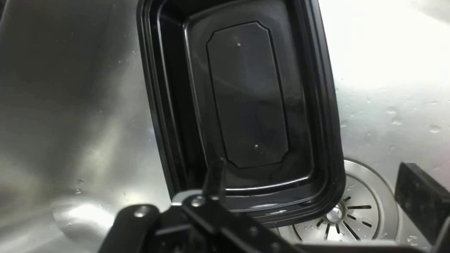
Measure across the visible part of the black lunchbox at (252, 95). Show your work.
True span ≈ 15.7 cm
Endpoints: (151, 112), (333, 83)
Span in the image = √((333 − 151)² + (112 − 83)²) = 184 px
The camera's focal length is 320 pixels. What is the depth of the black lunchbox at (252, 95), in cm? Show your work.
Distance = focal length × true span ÷ span in the image = 320 × 15.7 ÷ 184 = 27.3 cm
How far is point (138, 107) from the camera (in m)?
0.326
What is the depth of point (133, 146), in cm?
33.1
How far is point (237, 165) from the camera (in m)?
0.301
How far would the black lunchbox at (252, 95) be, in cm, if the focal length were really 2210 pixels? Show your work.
Distance = focal length × true span ÷ span in the image = 2210 × 15.7 ÷ 184 = 188.6 cm
